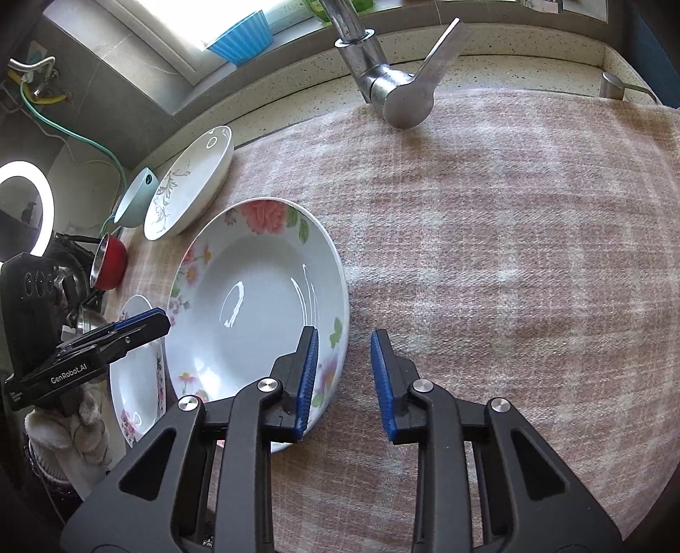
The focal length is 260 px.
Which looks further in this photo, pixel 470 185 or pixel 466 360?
pixel 470 185

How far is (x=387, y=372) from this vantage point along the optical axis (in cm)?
8.8

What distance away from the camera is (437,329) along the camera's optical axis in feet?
0.447

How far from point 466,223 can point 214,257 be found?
19.0 cm

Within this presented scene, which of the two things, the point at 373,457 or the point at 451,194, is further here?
the point at 451,194

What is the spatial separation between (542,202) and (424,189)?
0.273 ft

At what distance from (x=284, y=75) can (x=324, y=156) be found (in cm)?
23.5

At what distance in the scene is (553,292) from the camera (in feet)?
0.367

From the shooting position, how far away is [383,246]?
0.548 ft

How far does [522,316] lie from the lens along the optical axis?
11.7 centimetres

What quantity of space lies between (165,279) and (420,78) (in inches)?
13.27

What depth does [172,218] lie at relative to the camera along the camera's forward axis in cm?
31.1

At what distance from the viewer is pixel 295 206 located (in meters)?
0.157

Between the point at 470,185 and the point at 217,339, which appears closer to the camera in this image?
the point at 470,185

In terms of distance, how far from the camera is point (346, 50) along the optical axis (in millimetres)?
162

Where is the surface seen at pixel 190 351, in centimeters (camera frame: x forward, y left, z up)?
(18.6, 12.7, -6.9)

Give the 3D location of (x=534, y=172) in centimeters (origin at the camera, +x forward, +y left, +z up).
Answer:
(13.5, -13.2, 6.6)
